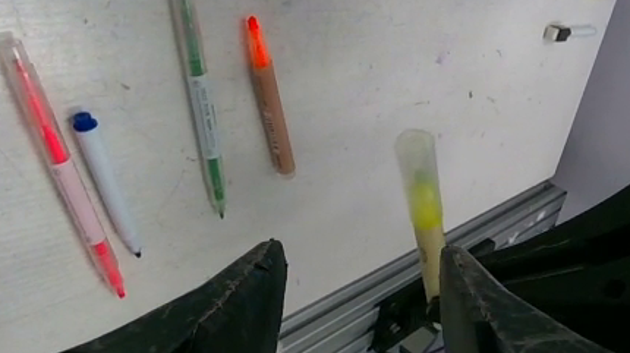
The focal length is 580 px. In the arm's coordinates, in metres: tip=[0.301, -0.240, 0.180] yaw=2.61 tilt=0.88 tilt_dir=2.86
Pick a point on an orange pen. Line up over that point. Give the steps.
Orange pen: pixel (262, 68)
Where the gripper would land: (63, 68)
Gap right in the picture ~ 0.091 m
Gap up in the picture ~ -0.032 m
Picture right, in the arm's axes = (cos(yaw), sin(yaw)) = (cos(2.61), sin(2.61)) = (-0.862, 0.507)
Picture up, in the arm's axes = (-sin(yaw), cos(yaw)) = (-0.507, -0.862)
Move = gap right * picture right + gap up * picture up = 0.091 * (-0.862, 0.507) + (-0.032) * (-0.507, -0.862) = (-0.062, 0.074) m
Target = tip + move = (0.301, -0.240) + (-0.062, 0.074) = (0.239, -0.166) m
Distance to move = sqrt((-0.062)**2 + 0.074**2) = 0.097 m
Lined up to begin with (within 0.02 m)? 0.097 >= 0.02, so no
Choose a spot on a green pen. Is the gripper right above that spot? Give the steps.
Green pen: pixel (180, 2)
Where the gripper would land: (63, 68)
Gap right in the picture ~ 0.055 m
Gap up in the picture ~ 0.013 m
Picture right, in the arm's axes = (cos(yaw), sin(yaw)) = (cos(2.61), sin(2.61)) = (-0.862, 0.507)
Picture up, in the arm's axes = (-sin(yaw), cos(yaw)) = (-0.507, -0.862)
Move = gap right * picture right + gap up * picture up = 0.055 * (-0.862, 0.507) + 0.013 * (-0.507, -0.862) = (-0.054, 0.017) m
Target = tip + move = (0.301, -0.240) + (-0.054, 0.017) = (0.247, -0.223) m
Distance to move = sqrt((-0.054)**2 + 0.017**2) = 0.057 m
Lined up (within 0.02 m)? 0.057 >= 0.02, so no
